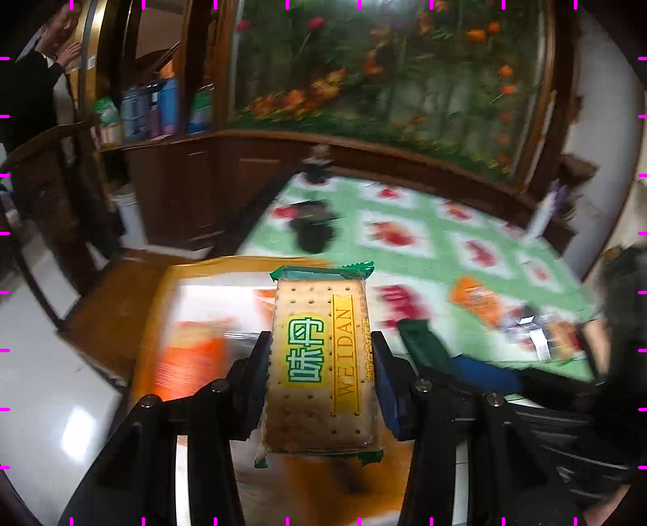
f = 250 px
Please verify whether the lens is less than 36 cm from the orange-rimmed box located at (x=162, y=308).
yes

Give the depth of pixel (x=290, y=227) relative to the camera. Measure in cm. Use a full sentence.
Pixel (x=290, y=227) lies at roughly 42.2 cm from the camera.

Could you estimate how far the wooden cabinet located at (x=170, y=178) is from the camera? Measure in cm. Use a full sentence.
Measured from the camera, the wooden cabinet located at (x=170, y=178) is 115.0 cm away.

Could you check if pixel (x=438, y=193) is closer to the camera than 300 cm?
yes

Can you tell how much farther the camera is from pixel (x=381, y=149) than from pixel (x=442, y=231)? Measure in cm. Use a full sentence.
Along the depth axis, pixel (x=381, y=149) lies beyond pixel (x=442, y=231) by 64.0 cm.

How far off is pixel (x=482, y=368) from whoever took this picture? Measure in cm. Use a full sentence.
The depth of pixel (x=482, y=368) is 14.0 cm.

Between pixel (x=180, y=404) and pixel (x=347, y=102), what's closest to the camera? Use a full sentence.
Of the two, pixel (x=180, y=404) and pixel (x=347, y=102), the one nearest the camera is pixel (x=180, y=404).

